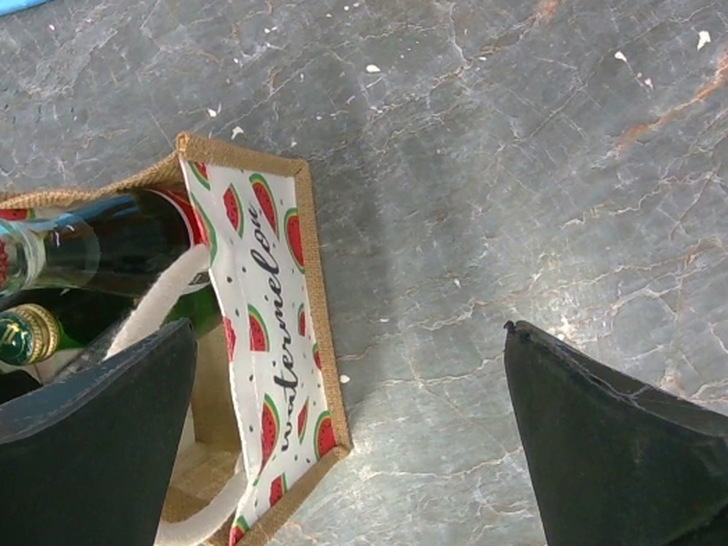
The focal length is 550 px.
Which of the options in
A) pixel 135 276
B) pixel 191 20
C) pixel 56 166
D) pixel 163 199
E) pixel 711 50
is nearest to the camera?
pixel 135 276

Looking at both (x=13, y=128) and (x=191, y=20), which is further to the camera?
(x=13, y=128)

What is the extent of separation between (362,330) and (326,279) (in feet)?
0.153

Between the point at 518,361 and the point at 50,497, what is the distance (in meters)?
0.104

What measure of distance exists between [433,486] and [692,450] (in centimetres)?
36.0

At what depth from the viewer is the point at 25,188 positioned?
1.484ft

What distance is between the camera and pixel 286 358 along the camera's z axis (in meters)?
0.320

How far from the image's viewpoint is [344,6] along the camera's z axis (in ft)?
1.249

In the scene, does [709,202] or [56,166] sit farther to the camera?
[56,166]

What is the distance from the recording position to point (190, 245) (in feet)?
0.881

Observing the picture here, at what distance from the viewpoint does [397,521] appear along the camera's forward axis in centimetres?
41.0

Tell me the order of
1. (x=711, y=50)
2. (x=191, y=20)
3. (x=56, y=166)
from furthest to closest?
(x=56, y=166), (x=191, y=20), (x=711, y=50)

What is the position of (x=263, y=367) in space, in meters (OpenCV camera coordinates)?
(-0.053, 0.050, 0.287)

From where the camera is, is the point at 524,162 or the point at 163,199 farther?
the point at 524,162

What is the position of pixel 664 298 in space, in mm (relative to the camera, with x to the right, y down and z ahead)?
(196, 17, 355)

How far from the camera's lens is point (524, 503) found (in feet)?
1.273

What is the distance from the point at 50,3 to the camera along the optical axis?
430mm

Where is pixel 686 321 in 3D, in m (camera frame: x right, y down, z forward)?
(0.210, 0.031, 0.354)

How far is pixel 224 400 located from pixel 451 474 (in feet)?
0.598

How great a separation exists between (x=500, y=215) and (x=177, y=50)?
271 millimetres

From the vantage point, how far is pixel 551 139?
361 millimetres

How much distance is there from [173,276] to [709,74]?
1.109 ft

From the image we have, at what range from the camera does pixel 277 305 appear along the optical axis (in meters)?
0.318
